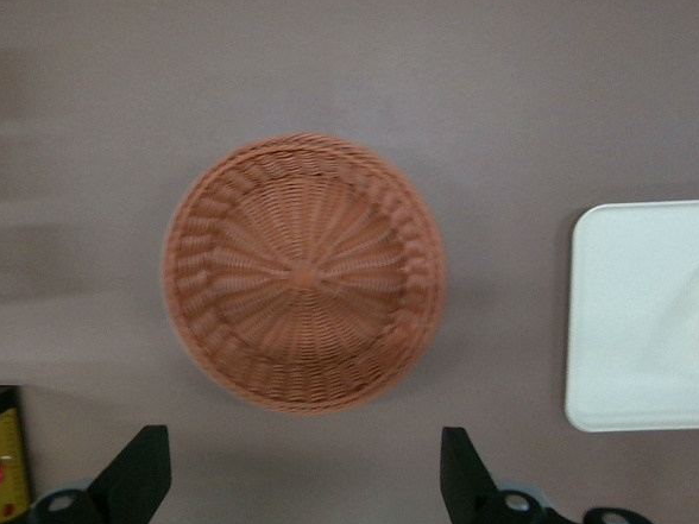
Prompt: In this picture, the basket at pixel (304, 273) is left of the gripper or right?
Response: left

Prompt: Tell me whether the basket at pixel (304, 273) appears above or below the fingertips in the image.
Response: The basket at pixel (304, 273) appears above the fingertips in the image.

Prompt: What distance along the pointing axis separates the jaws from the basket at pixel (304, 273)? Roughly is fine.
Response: Around 0.36 m to go.

